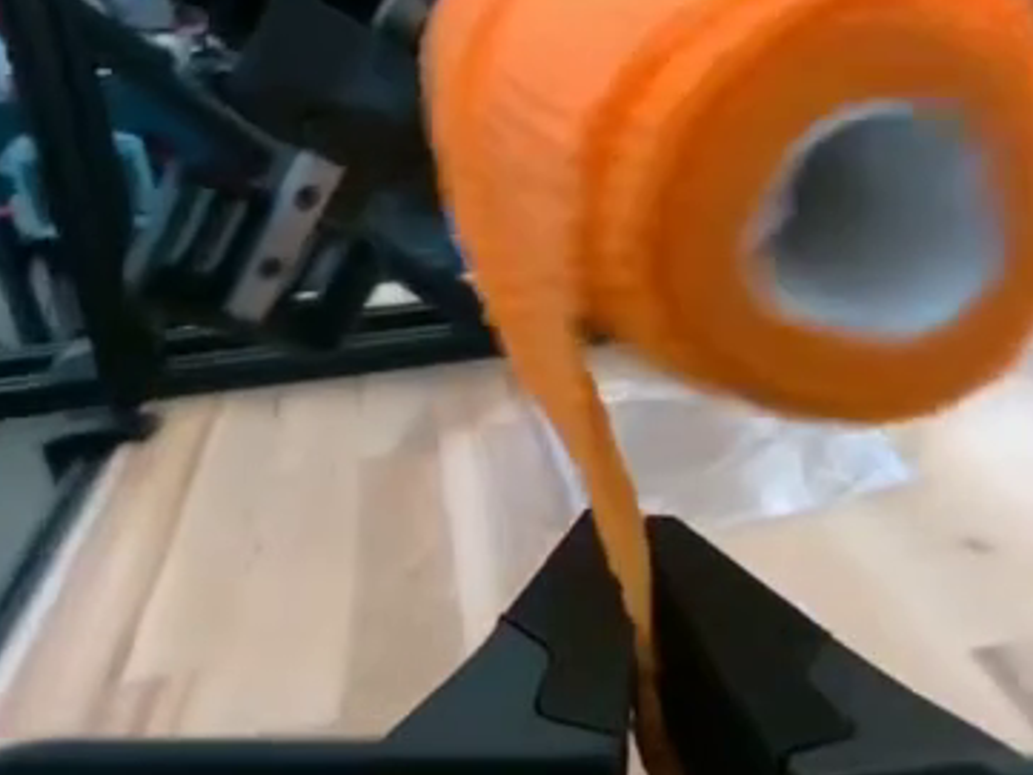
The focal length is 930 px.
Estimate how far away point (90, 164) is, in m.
0.51
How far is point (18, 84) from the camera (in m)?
0.49
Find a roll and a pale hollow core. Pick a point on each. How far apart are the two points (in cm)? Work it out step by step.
Roll: pixel (745, 155), depth ≈ 6.9 cm
Pale hollow core: pixel (874, 218), depth ≈ 7.5 cm
Offset in the image plane ≈ 1.2 cm
Depth offset = 7.5 − 6.9 = 0.6 cm
Distance = √(offset in the image plane² + depth offset²) = √(1.2² + 0.6²) = 1.3 cm
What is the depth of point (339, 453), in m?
0.50
